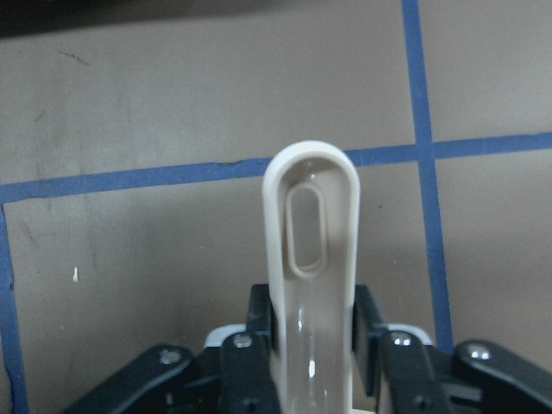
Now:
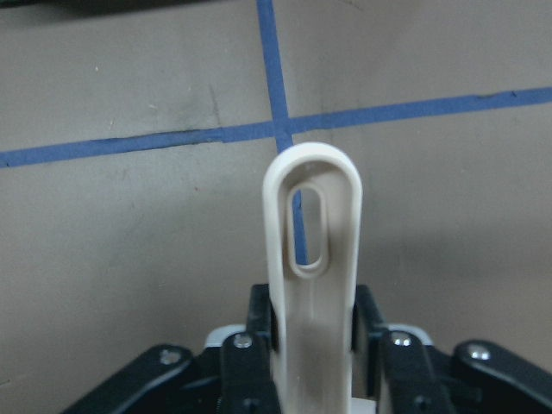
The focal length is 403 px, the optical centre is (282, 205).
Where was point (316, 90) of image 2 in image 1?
[34, 153]
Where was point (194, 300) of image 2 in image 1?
out of view
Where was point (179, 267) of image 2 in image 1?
out of view
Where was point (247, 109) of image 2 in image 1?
out of view
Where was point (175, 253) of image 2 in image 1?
out of view
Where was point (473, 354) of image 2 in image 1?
on the gripper
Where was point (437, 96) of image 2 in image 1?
[173, 163]
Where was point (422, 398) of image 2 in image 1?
on the gripper
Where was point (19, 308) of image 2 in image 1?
out of view
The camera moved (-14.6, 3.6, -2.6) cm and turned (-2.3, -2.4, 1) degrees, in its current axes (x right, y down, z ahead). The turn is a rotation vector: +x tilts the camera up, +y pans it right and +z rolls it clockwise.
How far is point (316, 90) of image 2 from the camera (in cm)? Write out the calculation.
Match in image 1: (34, 153)
Lens distortion: small
Corrected for the turn = (34, 153) rotated by (2.3, 2.4, -1) degrees = (54, 142)
Parallax in x = 54 - 316 = -262 px
Pixels from centre = 54 - 282 = -228 px
Depth = (focal length * move right - pixels from centre * move ahead) / parallax = (403 * (-14.6) - (-228) * (-2.6)) / (-262) = (-5883.8 - 592.8) / (-262) = -6476.6 / (-262) = 24.7 cm
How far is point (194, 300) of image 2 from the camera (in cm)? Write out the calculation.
Match in image 1: out of view, so can't triangulate
Depth by eye: about 25.1 cm
